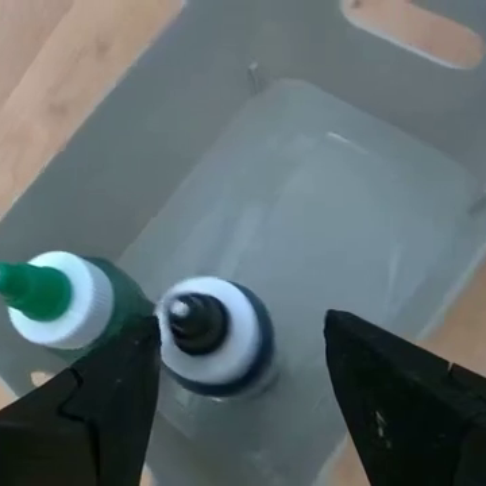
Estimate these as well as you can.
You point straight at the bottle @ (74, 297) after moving 44 millimeters left and 3 millimeters up.
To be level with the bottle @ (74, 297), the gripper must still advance 9 millimeters.
